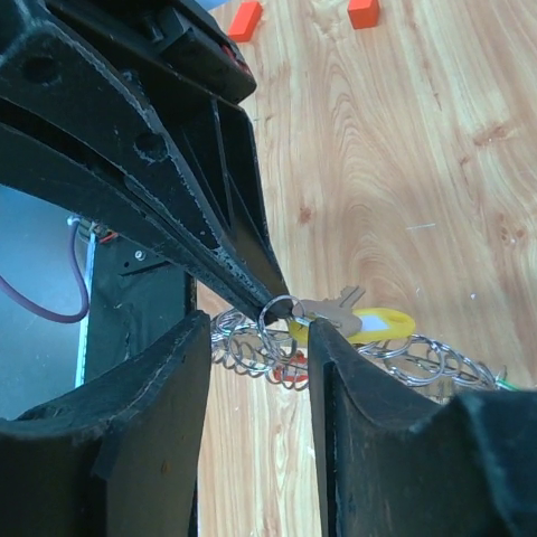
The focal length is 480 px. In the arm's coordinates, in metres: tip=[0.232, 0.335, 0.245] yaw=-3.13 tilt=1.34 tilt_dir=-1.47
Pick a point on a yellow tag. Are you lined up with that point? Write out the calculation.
Yellow tag: pixel (388, 323)
Where the gripper would land if lowered straight down: (392, 419)
Offset right in the picture ≈ 0.034 m
Offset up in the picture ≈ 0.009 m
Picture right, in the arm's axes = (cos(yaw), sin(yaw)) = (cos(-3.13), sin(-3.13)) = (-1.000, -0.012)
Picture up, in the arm's axes = (-sin(yaw), cos(yaw)) = (0.012, -1.000)
Move = offset right * picture right + offset up * picture up = 0.034 * (-1.000, -0.012) + 0.009 * (0.012, -1.000) = (-0.034, -0.009) m
Goal = tip + move = (0.232, 0.335) + (-0.034, -0.009) = (0.198, 0.326) m
Distance to move = sqrt((-0.034)^2 + (-0.009)^2) = 0.035 m
Lined up (within 0.02 m)? 0.035 >= 0.02, so no
